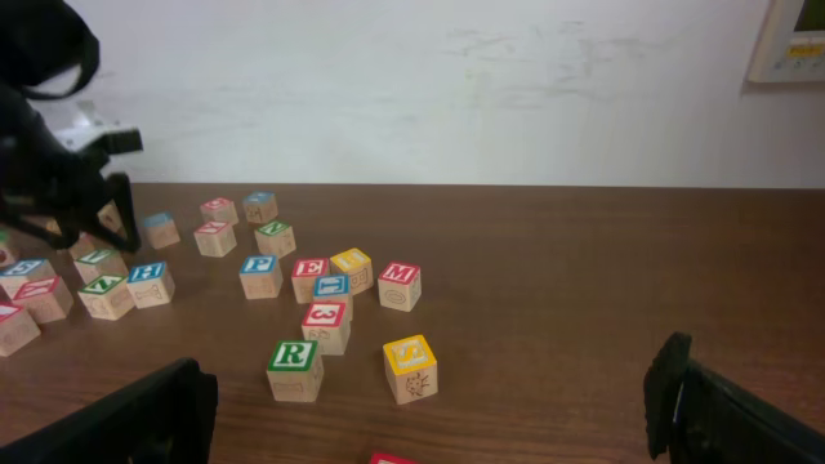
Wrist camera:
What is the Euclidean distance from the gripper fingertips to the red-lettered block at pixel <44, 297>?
440 mm
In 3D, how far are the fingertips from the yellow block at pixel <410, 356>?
204 mm
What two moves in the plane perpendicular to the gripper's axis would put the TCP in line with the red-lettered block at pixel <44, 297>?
left by 336 mm, then down by 142 mm
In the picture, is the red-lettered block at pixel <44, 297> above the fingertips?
yes
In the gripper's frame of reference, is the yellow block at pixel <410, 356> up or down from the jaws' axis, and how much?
down by 130 mm
